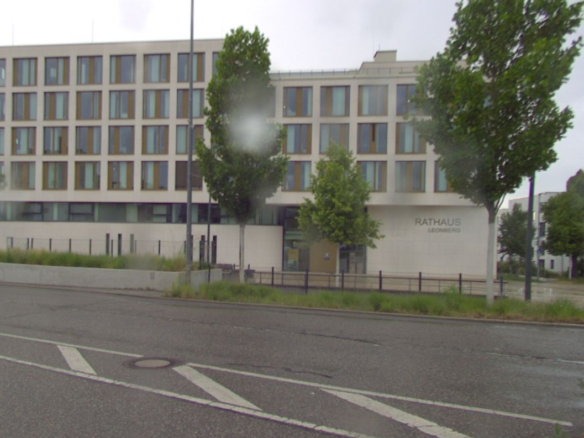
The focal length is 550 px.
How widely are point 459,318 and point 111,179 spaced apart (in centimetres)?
4344

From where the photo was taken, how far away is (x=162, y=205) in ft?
166

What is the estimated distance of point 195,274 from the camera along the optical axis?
18064mm

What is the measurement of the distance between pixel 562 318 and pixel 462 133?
4.45 m

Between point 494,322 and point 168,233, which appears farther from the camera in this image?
point 168,233

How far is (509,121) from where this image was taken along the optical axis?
1346cm

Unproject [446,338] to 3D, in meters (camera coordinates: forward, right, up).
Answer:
(9.42, 2.44, -1.88)

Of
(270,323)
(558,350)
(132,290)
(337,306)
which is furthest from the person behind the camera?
(132,290)

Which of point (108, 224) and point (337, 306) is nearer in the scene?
point (337, 306)

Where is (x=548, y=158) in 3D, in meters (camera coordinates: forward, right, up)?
(13.63, 5.67, 1.31)

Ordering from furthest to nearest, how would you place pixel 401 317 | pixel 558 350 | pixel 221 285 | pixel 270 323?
pixel 221 285
pixel 401 317
pixel 270 323
pixel 558 350

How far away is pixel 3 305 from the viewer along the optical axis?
13.4 m

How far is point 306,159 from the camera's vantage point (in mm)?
50174

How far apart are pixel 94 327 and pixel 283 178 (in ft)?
29.1

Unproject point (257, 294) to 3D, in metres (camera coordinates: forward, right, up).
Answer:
(15.78, -1.00, -2.09)

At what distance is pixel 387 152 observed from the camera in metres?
50.4

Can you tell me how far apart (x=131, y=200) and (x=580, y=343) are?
4493 cm

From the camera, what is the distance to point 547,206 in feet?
254

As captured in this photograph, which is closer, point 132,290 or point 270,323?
point 270,323

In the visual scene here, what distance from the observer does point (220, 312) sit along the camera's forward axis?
42.1 feet

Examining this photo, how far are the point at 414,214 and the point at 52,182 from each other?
3375cm

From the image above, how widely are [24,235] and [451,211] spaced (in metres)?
39.1

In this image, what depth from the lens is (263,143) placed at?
1751cm
